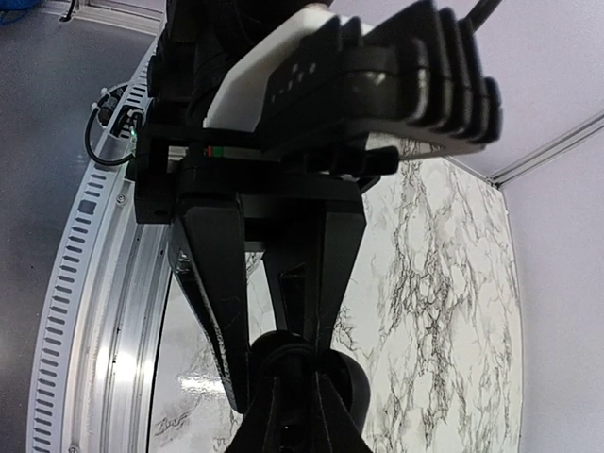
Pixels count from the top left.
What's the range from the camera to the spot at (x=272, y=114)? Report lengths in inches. In camera coordinates, the spot at (x=272, y=114) has a depth of 2.9 in.
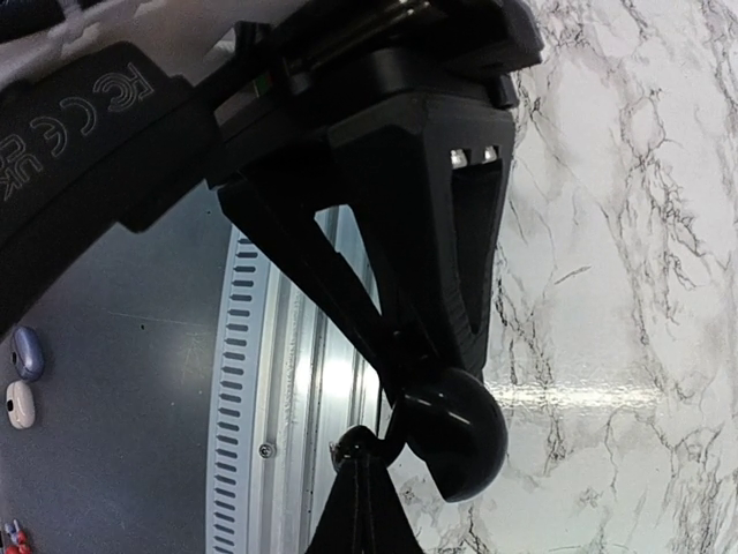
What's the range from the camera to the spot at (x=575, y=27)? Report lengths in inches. In camera coordinates, the spot at (x=575, y=27) has a depth of 10.8 in.
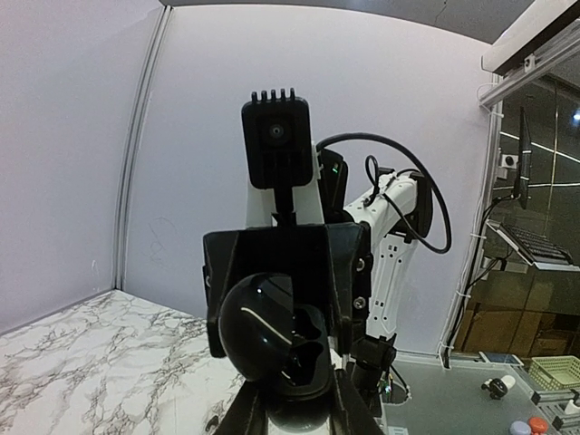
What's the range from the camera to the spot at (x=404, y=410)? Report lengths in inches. In camera coordinates, the spot at (x=404, y=410) has a depth of 20.1 in.
